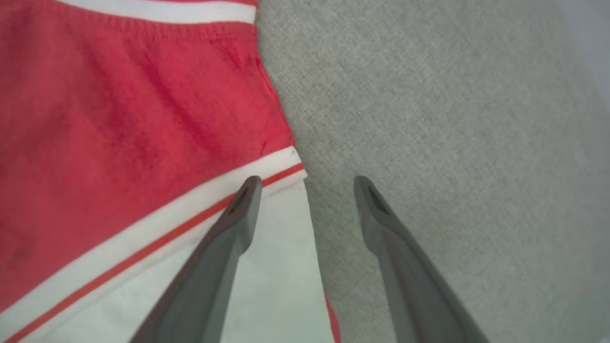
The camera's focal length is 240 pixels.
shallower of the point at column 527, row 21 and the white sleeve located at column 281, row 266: The white sleeve located at column 281, row 266.
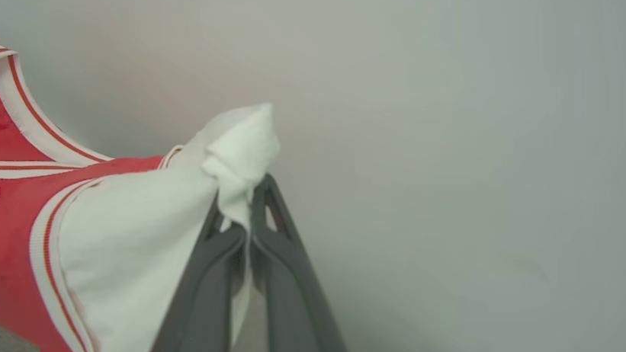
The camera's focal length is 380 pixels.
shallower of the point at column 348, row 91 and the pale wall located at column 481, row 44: The pale wall located at column 481, row 44.
